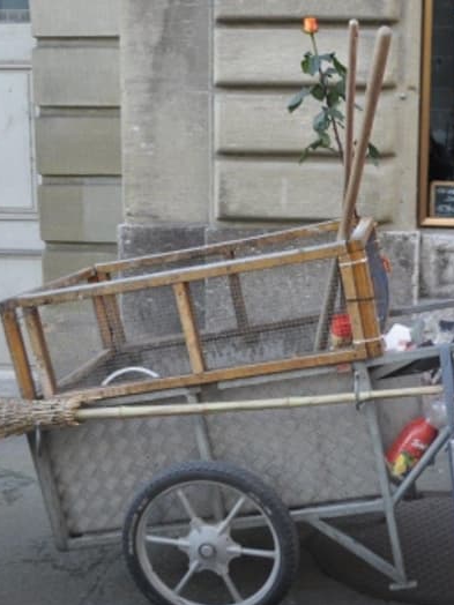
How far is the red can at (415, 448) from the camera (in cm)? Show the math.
Edges: (430, 419), (389, 475)
Actual span ≈ 22.3 cm
Span in the image = √((430 - 389)² + (475 - 419)²) = 69 px
Focal length ≈ 1030 px
Distance from the camera = focal length × actual span / span in the image = 1030 × 22.3 / 69 = 332.9 cm
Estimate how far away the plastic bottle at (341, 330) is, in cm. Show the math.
Edges: (341, 311), (341, 348)
Actual span ≈ 11.9 cm
Span in the image = 348 - 311 = 37 px
Distance from the camera = focal length × actual span / span in the image = 1030 × 11.9 / 37 = 331.3 cm
